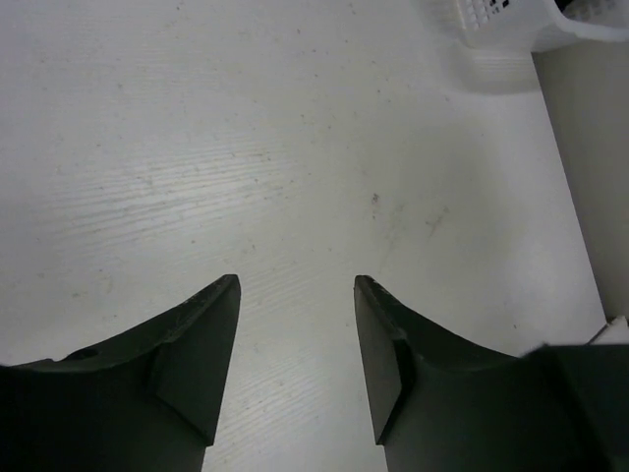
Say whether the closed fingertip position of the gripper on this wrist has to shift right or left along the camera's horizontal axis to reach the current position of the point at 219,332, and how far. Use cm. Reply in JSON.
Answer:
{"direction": "left", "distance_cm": 2.4}

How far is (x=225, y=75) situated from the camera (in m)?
0.288

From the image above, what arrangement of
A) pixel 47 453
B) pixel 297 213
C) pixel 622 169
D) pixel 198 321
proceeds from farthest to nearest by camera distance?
pixel 622 169 > pixel 297 213 > pixel 198 321 > pixel 47 453

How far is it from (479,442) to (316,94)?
0.320 m

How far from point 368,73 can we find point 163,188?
23.0 centimetres

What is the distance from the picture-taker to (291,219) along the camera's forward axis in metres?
0.301

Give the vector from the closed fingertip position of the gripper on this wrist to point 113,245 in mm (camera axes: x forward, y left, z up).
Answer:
(83, 114, 14)

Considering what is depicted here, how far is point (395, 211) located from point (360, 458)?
215 millimetres

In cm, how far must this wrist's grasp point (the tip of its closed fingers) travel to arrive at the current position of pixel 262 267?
13.6

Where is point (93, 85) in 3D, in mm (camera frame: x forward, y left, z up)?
(239, 134, 98)

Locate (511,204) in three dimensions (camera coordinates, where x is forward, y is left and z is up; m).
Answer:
(0.471, -0.253, 0.046)

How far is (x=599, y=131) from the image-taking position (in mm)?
552

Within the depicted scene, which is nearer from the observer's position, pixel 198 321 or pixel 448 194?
pixel 198 321

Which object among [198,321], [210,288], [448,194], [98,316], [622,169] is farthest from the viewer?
[622,169]

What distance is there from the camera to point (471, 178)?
43.4cm

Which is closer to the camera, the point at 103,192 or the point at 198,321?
the point at 198,321

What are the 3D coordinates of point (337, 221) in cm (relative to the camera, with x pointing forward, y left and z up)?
(32.5, -2.6, 1.7)

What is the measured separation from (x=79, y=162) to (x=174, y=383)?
0.197 m

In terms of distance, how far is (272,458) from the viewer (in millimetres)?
269

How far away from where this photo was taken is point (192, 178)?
26.4 centimetres

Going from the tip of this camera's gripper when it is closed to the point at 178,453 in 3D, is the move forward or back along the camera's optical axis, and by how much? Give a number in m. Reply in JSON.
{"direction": "back", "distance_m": 0.063}

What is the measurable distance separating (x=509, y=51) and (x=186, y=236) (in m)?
0.507

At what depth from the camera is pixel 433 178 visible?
399 millimetres

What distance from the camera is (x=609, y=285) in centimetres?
59.0

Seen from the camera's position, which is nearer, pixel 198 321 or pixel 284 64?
pixel 198 321

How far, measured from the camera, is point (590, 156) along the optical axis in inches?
22.38
